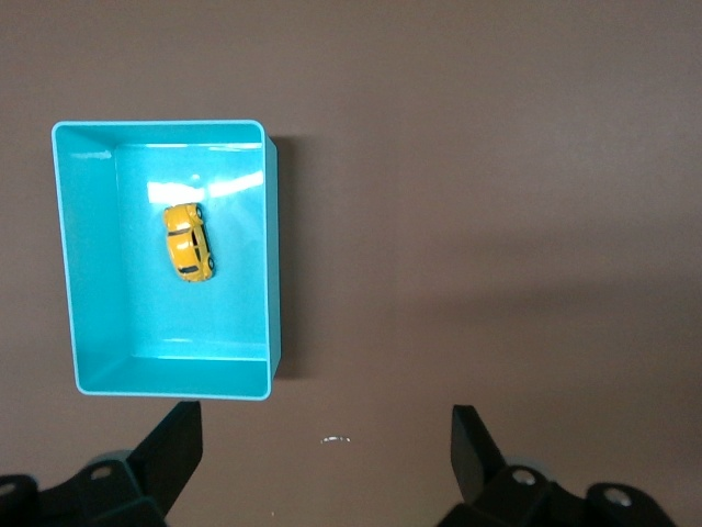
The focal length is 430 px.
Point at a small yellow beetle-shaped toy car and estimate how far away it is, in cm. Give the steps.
Position in the image: (188, 242)
Opposite edges: (178, 204), (196, 281)
Size in the image = sqrt((196 - 178)**2 + (281 - 204)**2) = 79 px
Physical size ~ 10.3 cm
Depth = focal length * physical size / size in the image = 430 * 10.3 / 79 = 56.1 cm
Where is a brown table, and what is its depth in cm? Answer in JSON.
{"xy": [494, 198], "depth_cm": 55.8}
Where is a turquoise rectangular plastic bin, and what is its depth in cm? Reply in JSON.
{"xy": [271, 253], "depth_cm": 52.6}
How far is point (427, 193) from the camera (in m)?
0.561
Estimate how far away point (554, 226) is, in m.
0.561
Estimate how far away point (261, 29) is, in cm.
53.8
